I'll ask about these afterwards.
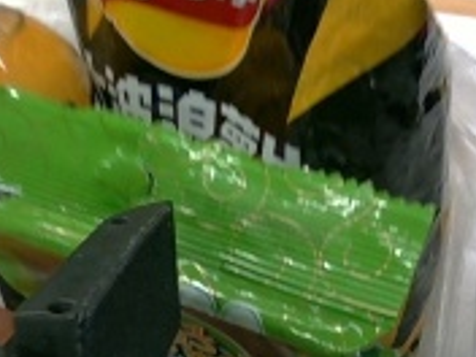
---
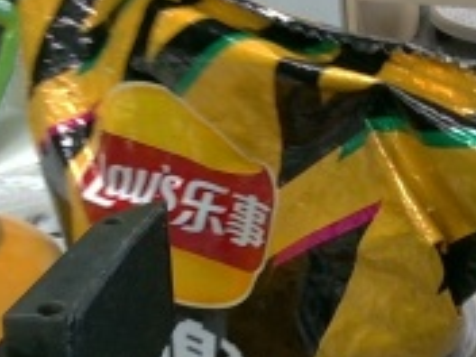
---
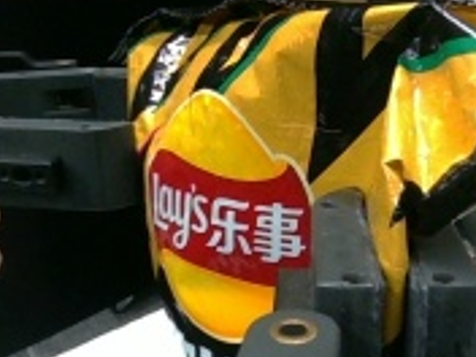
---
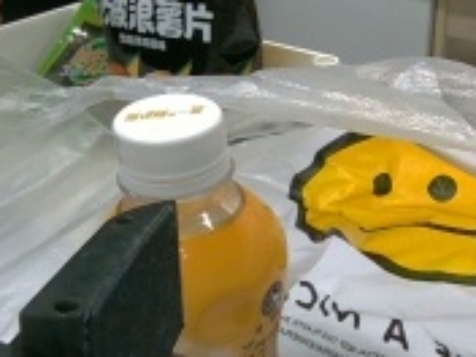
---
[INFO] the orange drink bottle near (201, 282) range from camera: 6.4 inches
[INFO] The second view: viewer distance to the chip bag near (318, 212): 4.0 inches
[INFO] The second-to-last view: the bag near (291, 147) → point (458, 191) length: 1.5 inches
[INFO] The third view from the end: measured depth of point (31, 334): 2.7 inches
